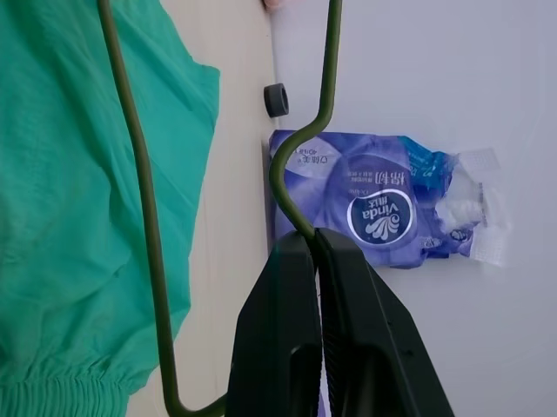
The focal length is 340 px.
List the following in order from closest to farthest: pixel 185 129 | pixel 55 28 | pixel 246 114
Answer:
pixel 55 28 < pixel 185 129 < pixel 246 114

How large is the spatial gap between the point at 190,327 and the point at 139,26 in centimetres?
24.6

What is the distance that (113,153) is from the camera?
0.669ft

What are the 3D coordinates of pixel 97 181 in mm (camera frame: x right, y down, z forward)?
(-100, -16, 192)

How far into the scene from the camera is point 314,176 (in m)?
0.586

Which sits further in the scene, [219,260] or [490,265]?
[490,265]

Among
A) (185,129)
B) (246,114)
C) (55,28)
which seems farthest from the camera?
(246,114)

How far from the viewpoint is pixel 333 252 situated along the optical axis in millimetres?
80

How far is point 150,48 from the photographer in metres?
0.270

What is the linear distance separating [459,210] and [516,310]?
0.677ft

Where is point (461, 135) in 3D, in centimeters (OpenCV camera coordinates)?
(37.5, -14.7, 68.8)

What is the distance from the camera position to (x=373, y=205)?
59.5cm

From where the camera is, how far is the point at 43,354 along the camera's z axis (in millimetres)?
151

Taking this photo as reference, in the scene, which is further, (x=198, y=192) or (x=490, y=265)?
(x=490, y=265)

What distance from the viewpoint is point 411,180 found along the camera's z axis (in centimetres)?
62.6

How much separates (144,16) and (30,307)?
0.768 ft

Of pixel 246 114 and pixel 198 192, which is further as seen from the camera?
pixel 246 114

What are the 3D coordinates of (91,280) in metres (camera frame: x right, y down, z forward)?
(-0.094, 0.037, 0.175)

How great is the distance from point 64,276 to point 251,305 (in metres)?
0.136

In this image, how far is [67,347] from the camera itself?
16.1 centimetres

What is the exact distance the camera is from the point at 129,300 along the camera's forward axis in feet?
0.687

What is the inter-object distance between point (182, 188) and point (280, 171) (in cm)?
20.9

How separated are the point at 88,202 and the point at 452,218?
646 mm
